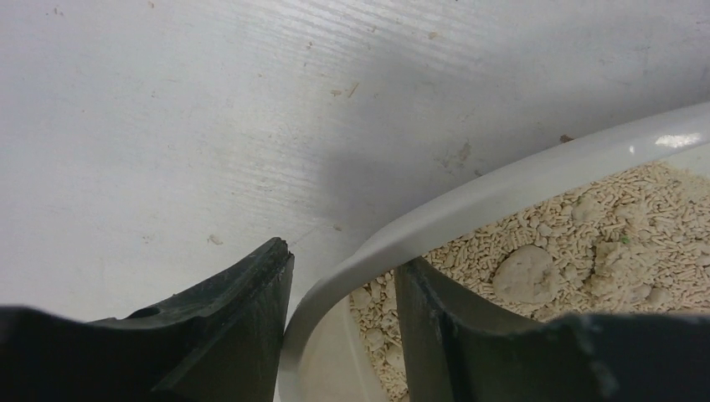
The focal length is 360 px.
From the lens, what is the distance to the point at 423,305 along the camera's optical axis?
86 millimetres

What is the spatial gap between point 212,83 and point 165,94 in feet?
0.08

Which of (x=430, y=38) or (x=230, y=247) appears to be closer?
(x=430, y=38)

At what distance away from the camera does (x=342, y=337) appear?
187 mm

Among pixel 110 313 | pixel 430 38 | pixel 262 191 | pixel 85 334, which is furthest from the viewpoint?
pixel 110 313

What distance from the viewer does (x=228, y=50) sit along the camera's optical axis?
0.553 ft

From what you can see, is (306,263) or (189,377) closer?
(189,377)

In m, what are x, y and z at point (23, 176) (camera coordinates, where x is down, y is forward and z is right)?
(-0.016, 0.200, -0.184)

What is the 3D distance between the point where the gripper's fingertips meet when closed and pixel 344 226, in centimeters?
4.8

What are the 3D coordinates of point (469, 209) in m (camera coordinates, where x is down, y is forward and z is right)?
(0.001, 0.102, 0.033)

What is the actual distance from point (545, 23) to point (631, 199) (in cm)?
9.2

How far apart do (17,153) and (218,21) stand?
137 mm

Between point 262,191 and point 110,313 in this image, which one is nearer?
point 262,191

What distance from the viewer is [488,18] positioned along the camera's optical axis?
156 millimetres

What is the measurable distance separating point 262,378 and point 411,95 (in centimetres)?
13.2

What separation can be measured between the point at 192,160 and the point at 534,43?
6.85 inches

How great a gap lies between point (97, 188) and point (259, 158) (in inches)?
3.79

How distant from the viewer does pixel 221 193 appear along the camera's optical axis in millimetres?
195

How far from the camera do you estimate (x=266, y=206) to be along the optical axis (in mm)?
196

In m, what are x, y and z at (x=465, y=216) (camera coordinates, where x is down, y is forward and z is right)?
(0.003, 0.102, 0.032)

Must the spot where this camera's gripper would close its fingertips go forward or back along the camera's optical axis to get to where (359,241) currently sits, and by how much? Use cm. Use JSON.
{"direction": "forward", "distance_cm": 5.0}

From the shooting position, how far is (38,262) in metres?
0.22

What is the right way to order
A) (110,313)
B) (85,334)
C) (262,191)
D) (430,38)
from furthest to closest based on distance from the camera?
(110,313), (262,191), (430,38), (85,334)

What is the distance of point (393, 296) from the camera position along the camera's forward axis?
194 millimetres

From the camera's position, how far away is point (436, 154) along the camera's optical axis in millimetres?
179

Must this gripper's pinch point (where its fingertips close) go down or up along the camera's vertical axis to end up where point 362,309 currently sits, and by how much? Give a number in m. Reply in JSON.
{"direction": "down", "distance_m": 0.039}

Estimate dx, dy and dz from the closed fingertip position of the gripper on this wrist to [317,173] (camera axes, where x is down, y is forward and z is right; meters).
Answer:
(-0.033, 0.038, -0.013)
